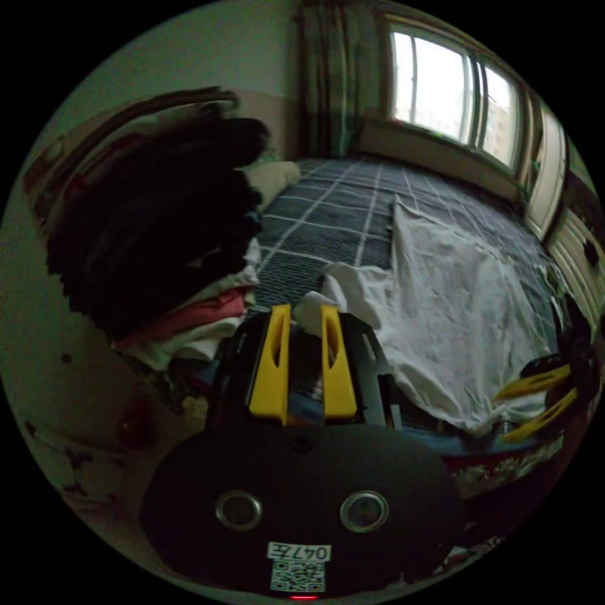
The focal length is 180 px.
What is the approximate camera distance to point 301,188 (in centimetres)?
84.1

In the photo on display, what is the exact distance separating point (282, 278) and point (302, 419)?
1.042 ft

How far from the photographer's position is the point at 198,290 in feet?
0.987

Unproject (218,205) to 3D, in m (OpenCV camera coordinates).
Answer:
(-0.131, -0.158, 0.222)

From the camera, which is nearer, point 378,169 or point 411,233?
point 411,233

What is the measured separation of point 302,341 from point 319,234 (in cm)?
38.3

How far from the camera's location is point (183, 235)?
22.3cm

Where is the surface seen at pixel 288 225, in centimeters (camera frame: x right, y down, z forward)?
(-5.8, -30.0, 59.2)

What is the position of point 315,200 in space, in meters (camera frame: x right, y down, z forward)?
(0.047, -0.509, 0.732)

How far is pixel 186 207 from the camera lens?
0.642 ft

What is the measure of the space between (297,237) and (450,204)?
1176 millimetres

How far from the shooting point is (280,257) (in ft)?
1.595

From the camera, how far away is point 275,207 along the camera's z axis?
2.262 ft

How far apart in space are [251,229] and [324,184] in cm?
82.4

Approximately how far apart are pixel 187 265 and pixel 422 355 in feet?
1.577

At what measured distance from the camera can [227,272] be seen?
324 mm

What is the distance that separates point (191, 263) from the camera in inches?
10.97

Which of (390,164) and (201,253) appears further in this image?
(390,164)

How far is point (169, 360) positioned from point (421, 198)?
1381 millimetres

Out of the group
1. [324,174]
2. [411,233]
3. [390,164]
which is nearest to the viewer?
[411,233]

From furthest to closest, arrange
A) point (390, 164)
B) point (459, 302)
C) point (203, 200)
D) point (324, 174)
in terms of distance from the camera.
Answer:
1. point (390, 164)
2. point (324, 174)
3. point (459, 302)
4. point (203, 200)

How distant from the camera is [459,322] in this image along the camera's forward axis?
352mm

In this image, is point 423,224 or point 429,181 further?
point 429,181
